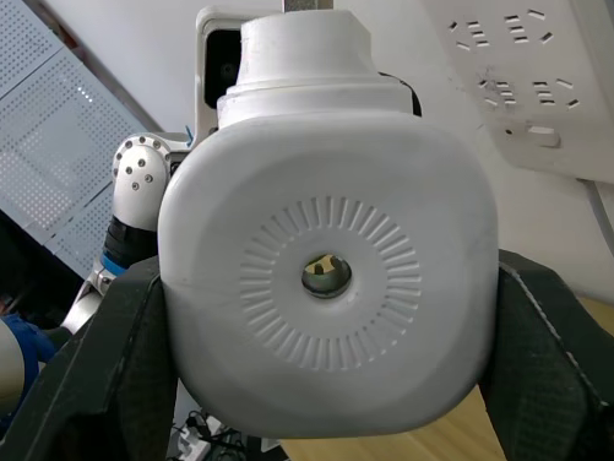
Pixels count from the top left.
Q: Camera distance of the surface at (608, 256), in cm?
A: roughly 38.6cm
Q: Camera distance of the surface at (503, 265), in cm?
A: roughly 8.5cm
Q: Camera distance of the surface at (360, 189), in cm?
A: roughly 7.6cm
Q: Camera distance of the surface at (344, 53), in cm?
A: roughly 8.1cm
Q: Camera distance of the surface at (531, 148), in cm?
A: roughly 31.5cm
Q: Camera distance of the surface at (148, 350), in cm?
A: roughly 7.2cm
